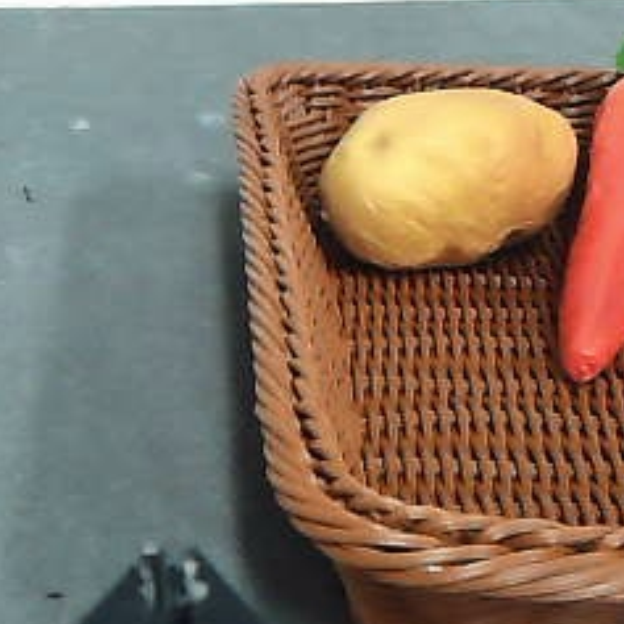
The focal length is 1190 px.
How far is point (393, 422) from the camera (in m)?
0.358
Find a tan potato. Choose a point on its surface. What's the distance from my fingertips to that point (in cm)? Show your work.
Where the fingertips would meet: pixel (171, 590), depth ≈ 13.3 cm
Tan potato: pixel (448, 175), depth ≈ 40.3 cm
Forward = object depth − fingertip depth = 40.3 − 13.3 = 27.0 cm
Right of the fingertips ≈ 9.3 cm
Down from the fingertips ≈ -8.6 cm
Total distance = √(forward² + right² + down²) = √(27.0² + 9.3² + (-8.6)²) = 29.8 cm
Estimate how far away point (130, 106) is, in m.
0.588
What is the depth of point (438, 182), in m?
0.403
